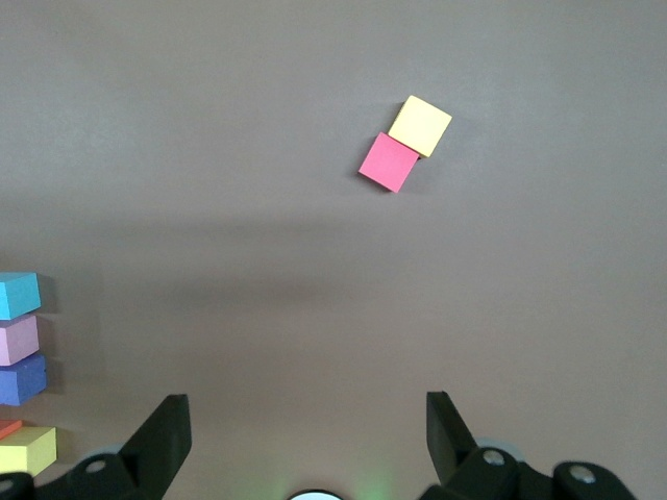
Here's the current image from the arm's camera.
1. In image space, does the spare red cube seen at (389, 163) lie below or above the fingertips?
above
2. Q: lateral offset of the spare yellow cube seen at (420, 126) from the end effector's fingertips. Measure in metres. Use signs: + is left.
-0.124
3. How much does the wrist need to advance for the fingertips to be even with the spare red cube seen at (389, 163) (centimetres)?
39.0
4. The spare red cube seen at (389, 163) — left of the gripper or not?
no
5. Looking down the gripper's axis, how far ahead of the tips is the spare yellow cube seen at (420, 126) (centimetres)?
38.0
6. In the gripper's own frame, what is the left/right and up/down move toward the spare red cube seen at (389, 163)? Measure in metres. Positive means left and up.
(-0.085, 0.133)
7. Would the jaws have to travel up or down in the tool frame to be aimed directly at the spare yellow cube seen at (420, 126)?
up
